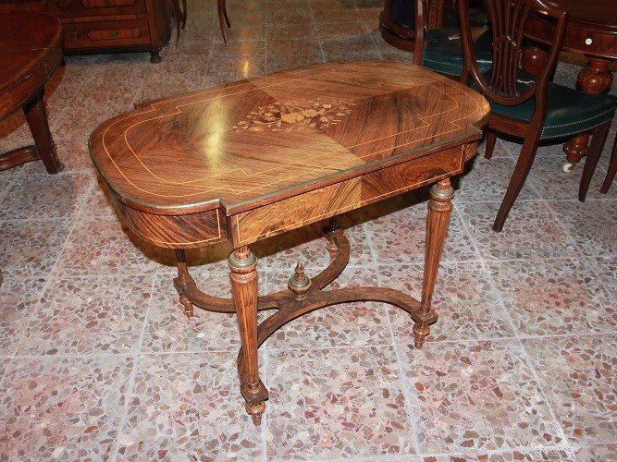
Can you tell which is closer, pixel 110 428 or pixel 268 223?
pixel 268 223

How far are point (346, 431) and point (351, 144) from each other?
825mm

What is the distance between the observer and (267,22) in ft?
16.1

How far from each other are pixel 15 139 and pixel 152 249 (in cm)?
139

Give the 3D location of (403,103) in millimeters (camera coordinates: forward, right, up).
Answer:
(1614, 269, 360)

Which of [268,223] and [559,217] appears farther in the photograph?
[559,217]

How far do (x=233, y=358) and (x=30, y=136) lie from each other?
207 centimetres

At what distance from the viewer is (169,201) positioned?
1201mm

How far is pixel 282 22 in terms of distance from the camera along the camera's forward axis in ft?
16.1

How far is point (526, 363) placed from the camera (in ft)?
6.05

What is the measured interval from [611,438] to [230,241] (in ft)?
4.01

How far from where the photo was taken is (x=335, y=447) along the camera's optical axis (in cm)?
160

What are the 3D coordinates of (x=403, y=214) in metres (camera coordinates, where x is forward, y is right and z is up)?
(2.55, 0.43, 0.07)

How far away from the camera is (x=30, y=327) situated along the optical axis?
198cm

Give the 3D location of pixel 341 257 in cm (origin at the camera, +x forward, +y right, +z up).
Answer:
(211, 12, -10)

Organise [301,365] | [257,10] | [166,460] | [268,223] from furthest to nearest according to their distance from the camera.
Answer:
[257,10] > [301,365] > [166,460] > [268,223]

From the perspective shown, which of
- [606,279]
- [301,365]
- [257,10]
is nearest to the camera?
[301,365]

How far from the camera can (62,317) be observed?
2.02 m

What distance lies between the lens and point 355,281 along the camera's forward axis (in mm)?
2190

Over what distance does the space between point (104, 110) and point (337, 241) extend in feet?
6.50

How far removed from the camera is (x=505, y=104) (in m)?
2.21

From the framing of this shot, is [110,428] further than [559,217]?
No

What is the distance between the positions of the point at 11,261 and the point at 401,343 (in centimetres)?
158
